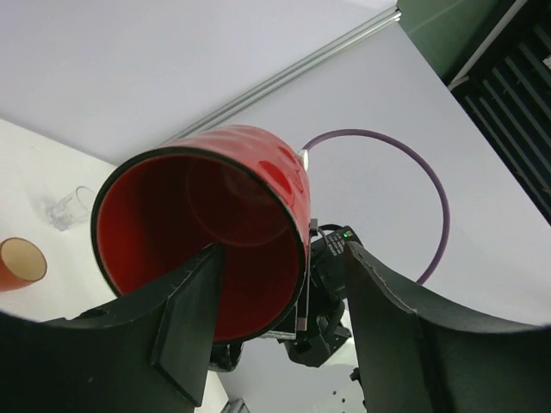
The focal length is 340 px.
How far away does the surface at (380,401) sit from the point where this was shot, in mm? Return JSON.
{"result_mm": 91}
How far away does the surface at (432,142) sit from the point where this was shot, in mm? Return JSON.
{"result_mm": 910}
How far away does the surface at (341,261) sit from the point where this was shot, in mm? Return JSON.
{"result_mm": 327}
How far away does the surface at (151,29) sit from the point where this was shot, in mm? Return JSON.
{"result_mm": 618}
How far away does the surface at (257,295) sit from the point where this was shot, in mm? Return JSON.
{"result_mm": 156}
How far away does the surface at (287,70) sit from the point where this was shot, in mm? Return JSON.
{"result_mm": 941}
